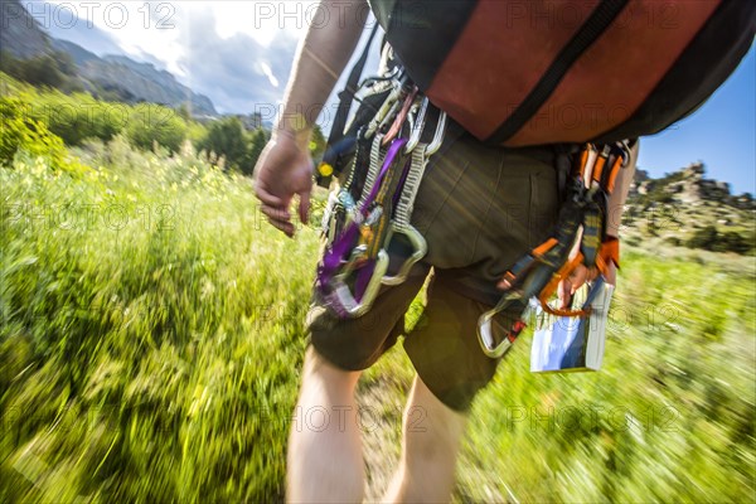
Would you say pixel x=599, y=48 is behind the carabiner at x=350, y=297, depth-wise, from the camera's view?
No
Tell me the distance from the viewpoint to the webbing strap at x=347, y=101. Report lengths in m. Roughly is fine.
0.61
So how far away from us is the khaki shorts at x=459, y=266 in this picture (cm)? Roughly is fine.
59
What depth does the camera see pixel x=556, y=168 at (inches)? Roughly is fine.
23
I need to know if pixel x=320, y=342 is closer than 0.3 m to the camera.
No
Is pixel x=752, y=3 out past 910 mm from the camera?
No
